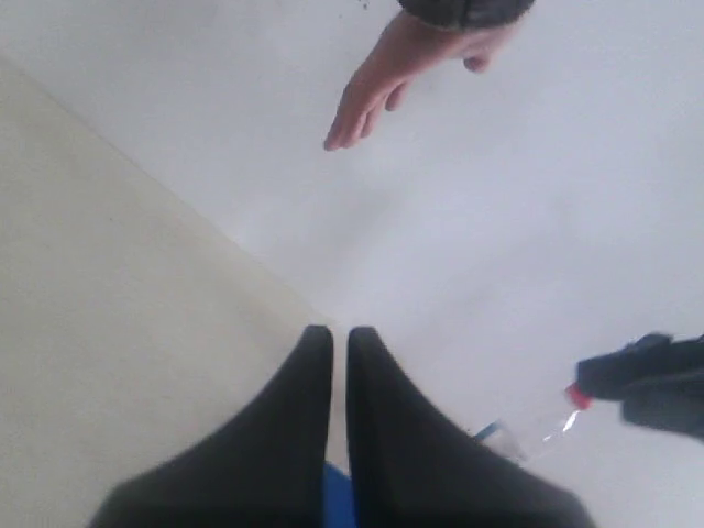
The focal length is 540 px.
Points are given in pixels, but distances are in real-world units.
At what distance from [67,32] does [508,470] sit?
25.28 inches

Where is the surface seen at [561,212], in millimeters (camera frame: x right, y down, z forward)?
(281, -35, 722)

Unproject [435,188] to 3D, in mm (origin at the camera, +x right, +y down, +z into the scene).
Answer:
(109, -65, 691)

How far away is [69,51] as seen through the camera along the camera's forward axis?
22.77 inches

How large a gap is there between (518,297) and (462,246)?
12.5cm

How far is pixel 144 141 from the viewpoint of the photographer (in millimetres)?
631

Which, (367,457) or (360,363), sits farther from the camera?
(360,363)

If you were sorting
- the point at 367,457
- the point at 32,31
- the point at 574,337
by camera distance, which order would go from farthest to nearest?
1. the point at 574,337
2. the point at 32,31
3. the point at 367,457

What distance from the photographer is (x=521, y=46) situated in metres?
0.607

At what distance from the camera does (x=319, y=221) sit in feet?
2.299

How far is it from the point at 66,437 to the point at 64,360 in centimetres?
5.8

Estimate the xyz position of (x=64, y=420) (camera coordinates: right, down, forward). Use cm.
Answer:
(-17.6, 11.2, 33.8)

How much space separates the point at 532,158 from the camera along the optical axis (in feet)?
2.227

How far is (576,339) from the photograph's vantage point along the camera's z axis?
0.828 meters

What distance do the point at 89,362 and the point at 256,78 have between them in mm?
358

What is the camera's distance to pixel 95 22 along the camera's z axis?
56.8 centimetres

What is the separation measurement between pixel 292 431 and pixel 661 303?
87.7 centimetres

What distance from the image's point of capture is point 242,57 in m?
0.599

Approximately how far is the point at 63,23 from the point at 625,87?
625 millimetres

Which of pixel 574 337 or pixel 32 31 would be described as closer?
pixel 32 31

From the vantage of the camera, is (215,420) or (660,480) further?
(660,480)

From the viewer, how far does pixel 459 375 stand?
2.789 ft

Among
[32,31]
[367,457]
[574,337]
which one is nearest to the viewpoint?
[367,457]
